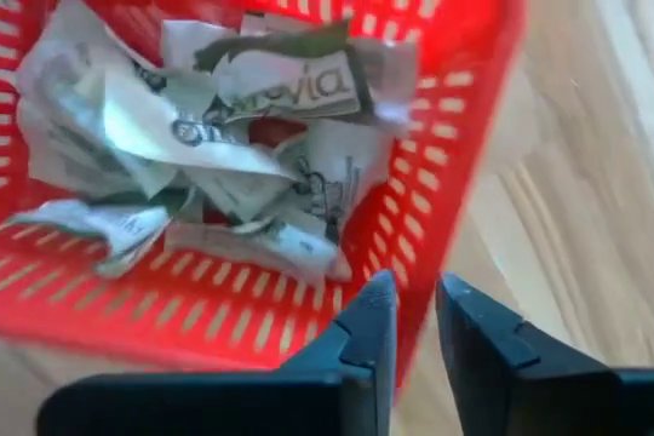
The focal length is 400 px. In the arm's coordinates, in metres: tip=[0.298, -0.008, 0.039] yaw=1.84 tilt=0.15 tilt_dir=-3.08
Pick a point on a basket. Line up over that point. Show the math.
Basket: at (200, 313)
Spot straight below the gripper: (421, 286)
Error right in the picture: about -0.065 m
Error up in the picture: about -0.011 m
Picture right, in the arm's axes = (cos(yaw), sin(yaw)) = (cos(1.84), sin(1.84)) = (-0.266, 0.964)
Picture up, in the arm's axes = (-sin(yaw), cos(yaw)) = (-0.964, -0.266)
Move = error right * picture right + error up * picture up = -0.065 * (-0.266, 0.964) + (-0.011) * (-0.964, -0.266) = (0.028, -0.060) m
Target = tip + move = (0.298, -0.008) + (0.028, -0.060) = (0.326, -0.068) m
Distance to move = sqrt(0.028^2 + (-0.060)^2) = 0.066 m
Lined up already (within 0.02 m)? 0.066 >= 0.02, so no
